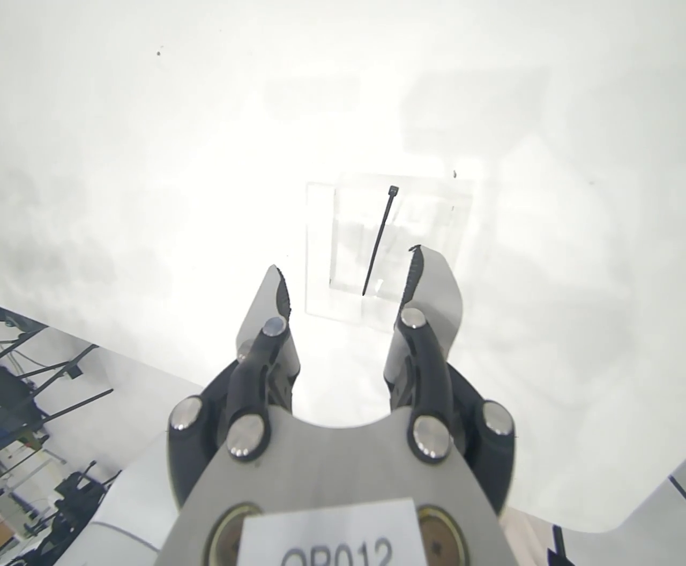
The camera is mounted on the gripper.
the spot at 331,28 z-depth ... 148 mm.
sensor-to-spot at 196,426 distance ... 62 mm.
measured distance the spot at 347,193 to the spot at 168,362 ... 351 mm.
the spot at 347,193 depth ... 181 mm.
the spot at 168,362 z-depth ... 335 mm.
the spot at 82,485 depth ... 3088 mm.
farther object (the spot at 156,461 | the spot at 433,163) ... The spot at 156,461.
